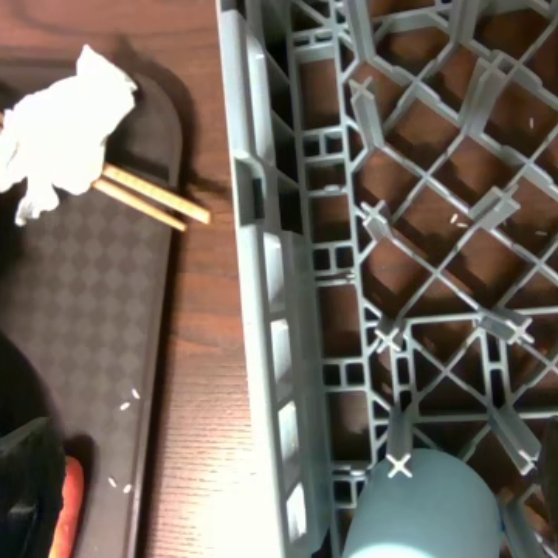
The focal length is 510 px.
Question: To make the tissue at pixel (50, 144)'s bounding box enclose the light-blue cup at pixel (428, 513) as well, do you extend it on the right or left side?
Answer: right

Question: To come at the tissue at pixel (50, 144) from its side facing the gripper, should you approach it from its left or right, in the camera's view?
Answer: right

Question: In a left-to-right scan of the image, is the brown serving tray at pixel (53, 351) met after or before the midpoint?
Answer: before

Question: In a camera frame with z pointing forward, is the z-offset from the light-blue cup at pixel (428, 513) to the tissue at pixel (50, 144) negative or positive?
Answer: positive

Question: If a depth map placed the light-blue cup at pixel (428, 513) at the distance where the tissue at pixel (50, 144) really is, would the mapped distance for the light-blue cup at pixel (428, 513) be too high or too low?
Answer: too high

